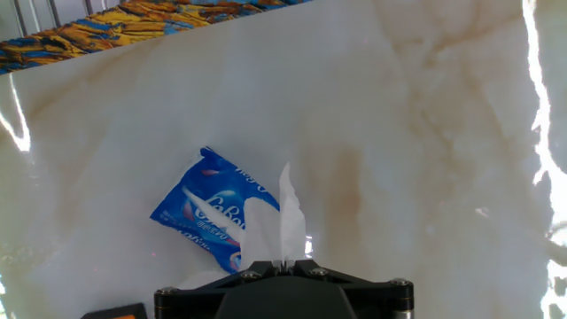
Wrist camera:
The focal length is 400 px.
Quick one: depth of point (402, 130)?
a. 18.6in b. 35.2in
a
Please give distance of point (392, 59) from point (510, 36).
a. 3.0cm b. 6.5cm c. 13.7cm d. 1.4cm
c
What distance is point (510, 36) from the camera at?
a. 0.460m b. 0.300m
a
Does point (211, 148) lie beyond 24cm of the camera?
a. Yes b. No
a
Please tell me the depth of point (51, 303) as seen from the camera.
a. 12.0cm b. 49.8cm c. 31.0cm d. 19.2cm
b
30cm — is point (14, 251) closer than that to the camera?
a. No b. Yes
a
